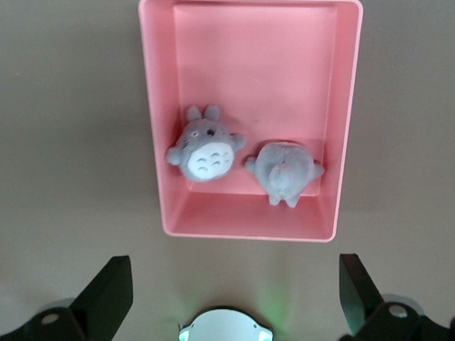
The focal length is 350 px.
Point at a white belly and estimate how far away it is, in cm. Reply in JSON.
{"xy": [206, 153], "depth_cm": 47.8}
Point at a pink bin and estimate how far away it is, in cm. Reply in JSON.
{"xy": [248, 31], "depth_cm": 47.9}
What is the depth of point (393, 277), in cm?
64.0
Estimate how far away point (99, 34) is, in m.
0.489
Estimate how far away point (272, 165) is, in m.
0.488
